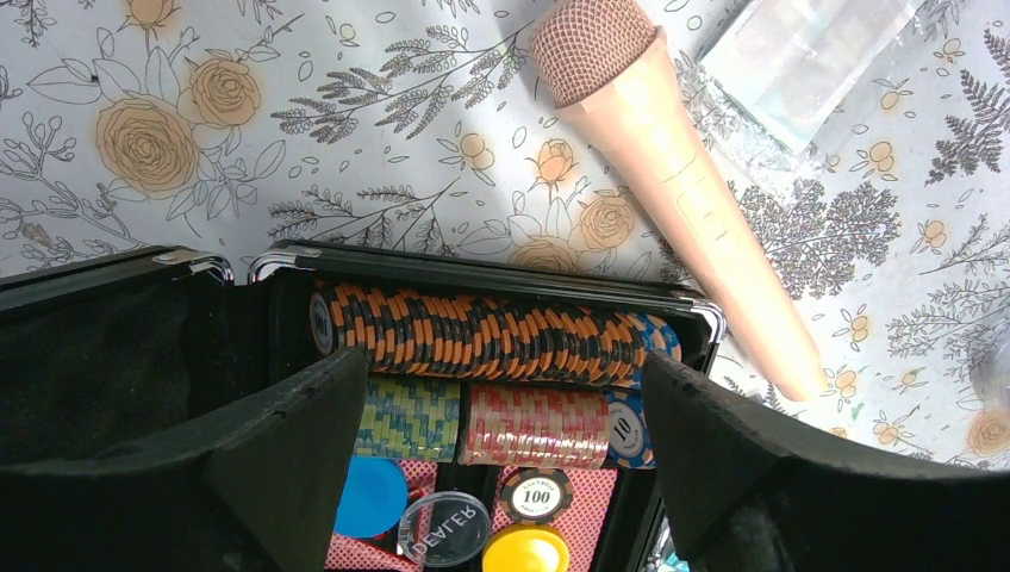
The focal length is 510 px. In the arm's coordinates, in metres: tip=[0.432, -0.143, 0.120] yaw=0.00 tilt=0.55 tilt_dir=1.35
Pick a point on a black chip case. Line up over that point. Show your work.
Black chip case: pixel (475, 265)
Spot straight below the gripper: (480, 281)
Offset right in the image ≈ -0.001 m
Offset up in the image ≈ 0.002 m
Image right, in the arm's axes = (cos(yaw), sin(yaw)) = (cos(0.00), sin(0.00)) = (1.000, 0.000)
Image up, in the arm's axes = (-sin(yaw), cos(yaw)) = (0.000, 1.000)
Move = offset right * image right + offset up * image up = -0.001 * (1.000, 0.000) + 0.002 * (0.000, 1.000) = (-0.001, 0.002) m
Goal = tip + move = (0.432, -0.143) + (-0.001, 0.002) = (0.431, -0.141) m
Length of the move = sqrt((-0.001)^2 + 0.002^2) = 0.002 m
Lined up before the move (within 0.02 m)? 0.002 < 0.02, so yes
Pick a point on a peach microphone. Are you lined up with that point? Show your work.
Peach microphone: pixel (678, 178)
Spot straight below the gripper: (480, 281)
Offset right in the image ≈ 0.080 m
Offset up in the image ≈ 0.042 m
Image right, in the arm's axes = (cos(yaw), sin(yaw)) = (cos(0.00), sin(0.00)) = (1.000, 0.000)
Image up, in the arm's axes = (-sin(yaw), cos(yaw)) = (0.000, 1.000)
Move = offset right * image right + offset up * image up = 0.080 * (1.000, 0.000) + 0.042 * (0.000, 1.000) = (0.080, 0.042) m
Goal = tip + move = (0.432, -0.143) + (0.080, 0.042) = (0.512, -0.101) m
Length of the move = sqrt(0.080^2 + 0.042^2) = 0.090 m
Lined up (within 0.02 m)? 0.090 >= 0.02, so no
